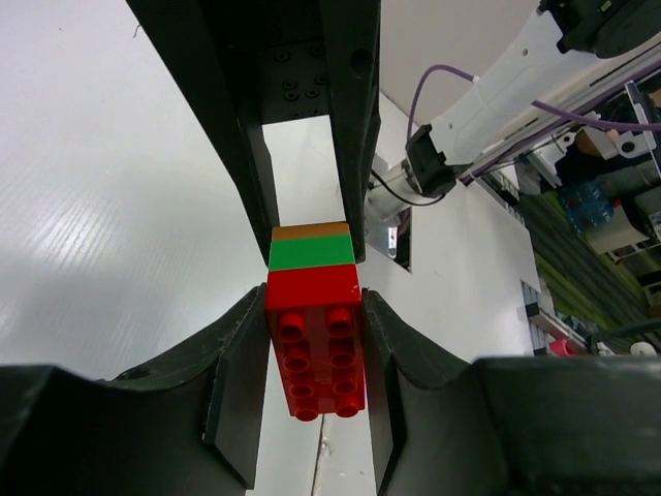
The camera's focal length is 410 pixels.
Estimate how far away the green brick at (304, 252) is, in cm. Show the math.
Real size: about 3.1 cm
Edges: (269, 256), (352, 248)
Size in the image = sqrt((352 - 269)^2 + (256 - 248)^2) = 83 px
Distance = focal length * real size / size in the image = 410 * 3.1 / 83 = 15.3 cm
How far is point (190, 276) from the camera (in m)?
0.40
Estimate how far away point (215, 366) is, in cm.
8.0
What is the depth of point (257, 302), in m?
0.13
